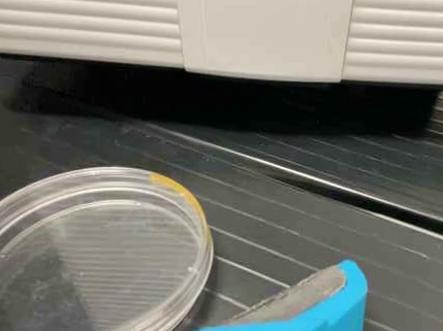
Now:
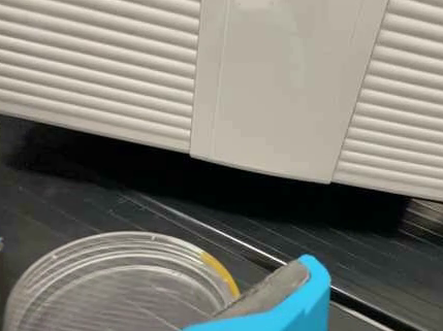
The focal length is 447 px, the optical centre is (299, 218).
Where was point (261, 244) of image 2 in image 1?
[275, 158]
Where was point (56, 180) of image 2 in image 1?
[57, 118]
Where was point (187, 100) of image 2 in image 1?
[170, 3]
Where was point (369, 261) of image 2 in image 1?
[393, 163]
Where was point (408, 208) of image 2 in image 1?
[434, 106]
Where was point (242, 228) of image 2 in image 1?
[253, 145]
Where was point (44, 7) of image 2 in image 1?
out of view
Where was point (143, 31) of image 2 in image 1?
out of view
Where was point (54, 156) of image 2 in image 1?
[53, 95]
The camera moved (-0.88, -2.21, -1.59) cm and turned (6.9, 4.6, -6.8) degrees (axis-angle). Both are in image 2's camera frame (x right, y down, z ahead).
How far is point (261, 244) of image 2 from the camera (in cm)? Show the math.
Same point in image 1: (275, 158)
Lens distortion: small
Corrected for the turn = (275, 158) rotated by (-6.9, -4.6, 6.8) degrees = (243, 207)
Shift in y = 207 - 244 = -37 px
Pixels from centre = 207 - 218 = -11 px
Depth = (focal length * move down - pixels from centre * move ahead) / shift = (447 * (-2.21) - (-11) * (-1.59)) / (-37) = (-987.87 - 17.49) / (-37) = -1005.36 / (-37) = 27.2 cm
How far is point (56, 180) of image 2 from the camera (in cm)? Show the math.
Same point in image 1: (57, 118)
Lens distortion: too large to triangulate
Depth by eye ~ 28.5 cm
